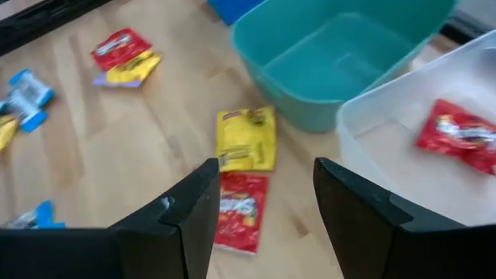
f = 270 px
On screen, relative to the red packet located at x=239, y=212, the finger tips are higher.
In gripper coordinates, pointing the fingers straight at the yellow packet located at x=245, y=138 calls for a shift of 1.3 centimetres left and 5.5 centimetres down.
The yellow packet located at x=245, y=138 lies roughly 17.4 centimetres from the fingertips.
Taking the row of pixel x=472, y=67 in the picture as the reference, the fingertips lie below it.
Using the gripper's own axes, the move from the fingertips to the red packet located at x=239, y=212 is 1.9 centimetres left, 11.0 centimetres down and 11.7 centimetres forward.
